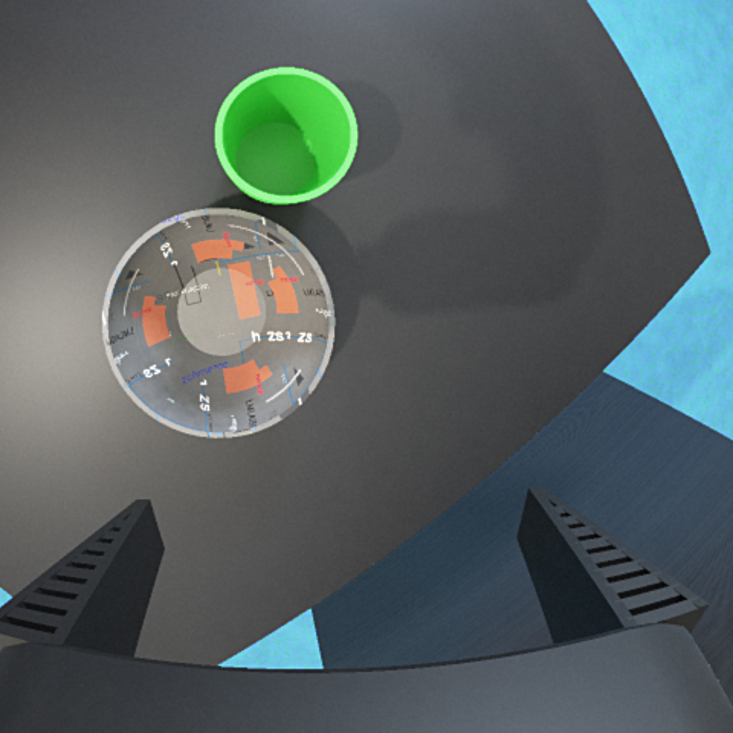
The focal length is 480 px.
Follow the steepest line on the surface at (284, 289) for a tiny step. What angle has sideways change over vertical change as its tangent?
41 degrees
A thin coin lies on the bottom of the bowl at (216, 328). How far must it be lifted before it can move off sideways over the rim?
1.6 in
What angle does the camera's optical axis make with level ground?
68 degrees
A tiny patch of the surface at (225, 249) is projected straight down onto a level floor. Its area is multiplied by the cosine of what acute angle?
48 degrees
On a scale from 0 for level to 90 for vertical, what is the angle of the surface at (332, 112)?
89 degrees
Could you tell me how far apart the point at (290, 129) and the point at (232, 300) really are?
3.9 in
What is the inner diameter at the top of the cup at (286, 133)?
1.9 in
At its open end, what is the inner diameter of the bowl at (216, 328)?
4.3 in
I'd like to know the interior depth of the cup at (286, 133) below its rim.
3.1 in
